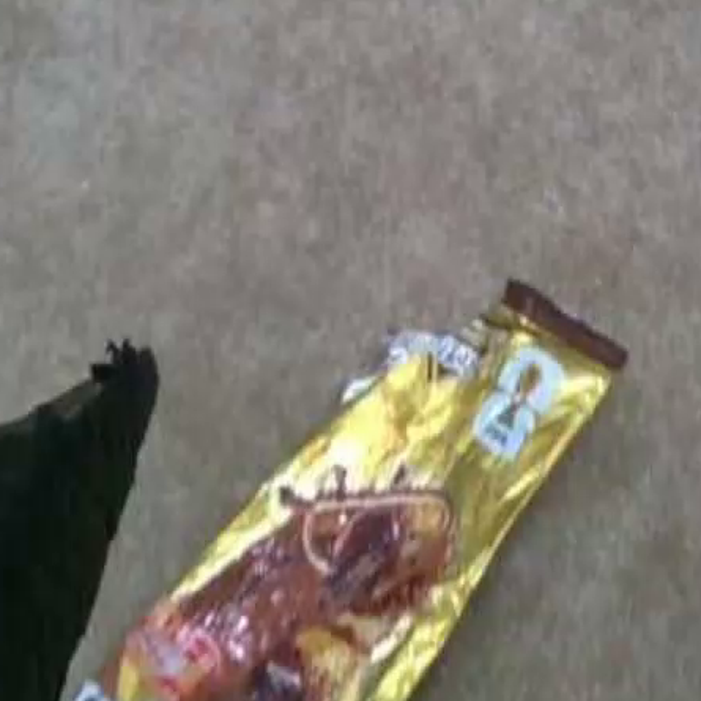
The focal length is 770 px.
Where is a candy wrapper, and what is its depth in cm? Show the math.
Location: (330, 597)
Edge pixels: (214, 540), (424, 674)
Span in the image = sqrt((424 - 214)^2 + (674 - 540)^2) = 249 px
Actual span: about 7.2 cm
Distance from the camera = focal length * actual span / span in the image = 770 * 7.2 / 249 = 22.3 cm
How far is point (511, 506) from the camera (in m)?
0.23
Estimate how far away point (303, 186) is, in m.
0.30
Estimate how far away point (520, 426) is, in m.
0.25
